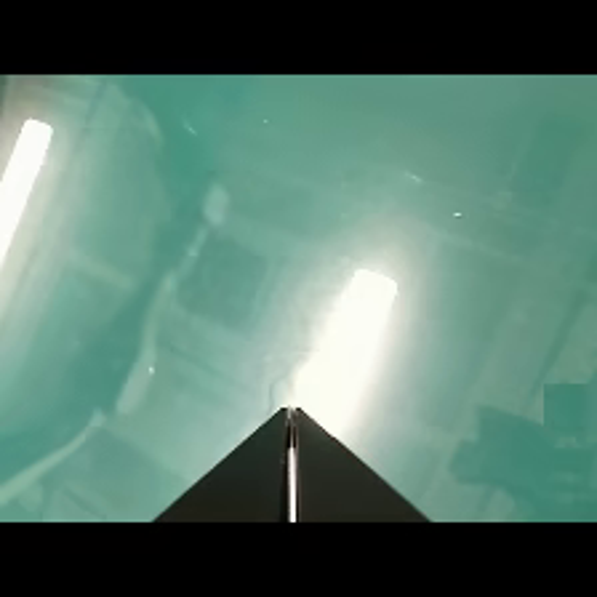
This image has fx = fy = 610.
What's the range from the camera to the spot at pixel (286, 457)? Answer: approximately 141 millimeters
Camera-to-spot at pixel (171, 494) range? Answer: approximately 368 millimeters
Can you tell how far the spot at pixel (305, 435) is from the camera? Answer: approximately 144 millimeters
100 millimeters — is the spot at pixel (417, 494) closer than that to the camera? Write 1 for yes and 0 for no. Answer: 0
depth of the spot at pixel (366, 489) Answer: approximately 116 millimeters
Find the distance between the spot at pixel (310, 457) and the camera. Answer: approximately 133 millimeters
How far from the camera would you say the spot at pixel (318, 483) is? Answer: approximately 120 millimeters
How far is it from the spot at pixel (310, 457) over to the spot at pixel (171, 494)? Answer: approximately 253 millimeters
